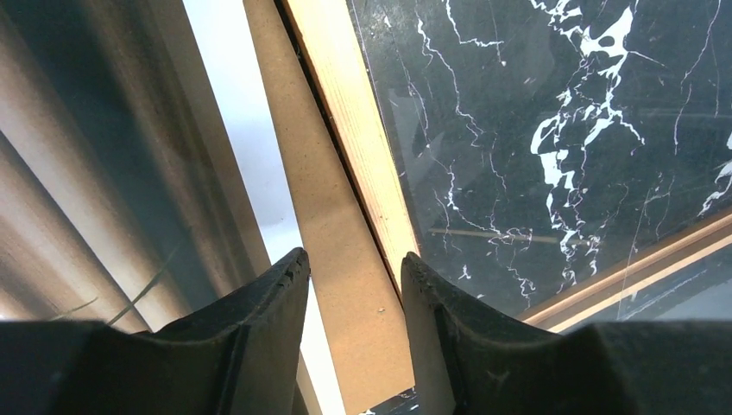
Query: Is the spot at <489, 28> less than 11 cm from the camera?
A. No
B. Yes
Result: A.
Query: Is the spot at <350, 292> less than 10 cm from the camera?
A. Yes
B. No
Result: B.
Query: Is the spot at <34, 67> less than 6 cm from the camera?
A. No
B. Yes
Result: A.
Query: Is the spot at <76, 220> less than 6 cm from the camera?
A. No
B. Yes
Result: A.
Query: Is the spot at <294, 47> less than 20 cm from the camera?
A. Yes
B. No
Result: A.
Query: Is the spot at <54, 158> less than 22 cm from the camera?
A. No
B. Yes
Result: B.
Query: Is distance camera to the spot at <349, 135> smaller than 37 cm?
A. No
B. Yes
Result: B.
